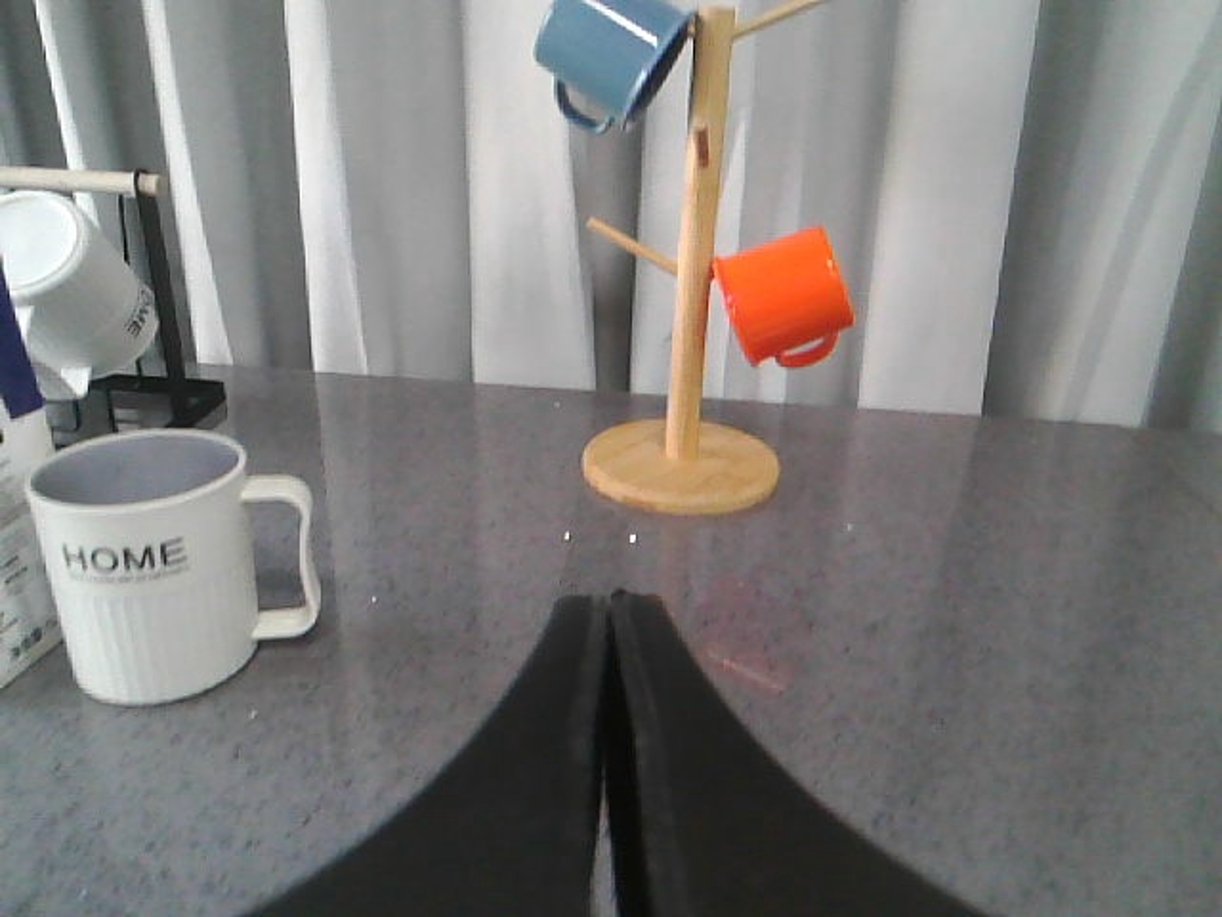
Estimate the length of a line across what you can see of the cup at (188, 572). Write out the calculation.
True span ≈ 11.7 cm
Opposite edges: (152, 430), (217, 683)
Span in the image = √((217 − 152)² + (683 − 430)²) = 261 px
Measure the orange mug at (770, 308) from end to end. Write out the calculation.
True span ≈ 6.8 cm
Opposite edges: (730, 322), (842, 284)
Span in the image = √((842 − 730)² + (322 − 284)²) = 118 px
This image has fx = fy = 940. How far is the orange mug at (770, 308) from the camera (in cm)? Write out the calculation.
Distance from the camera = focal length × true span ÷ span in the image = 940 × 6.8 ÷ 118 = 54.2 cm
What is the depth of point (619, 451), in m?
0.628
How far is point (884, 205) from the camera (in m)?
0.688
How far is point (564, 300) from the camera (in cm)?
74.1
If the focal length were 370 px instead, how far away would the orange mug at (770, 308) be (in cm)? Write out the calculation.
Distance from the camera = focal length × true span ÷ span in the image = 370 × 6.8 ÷ 118 = 21.3 cm
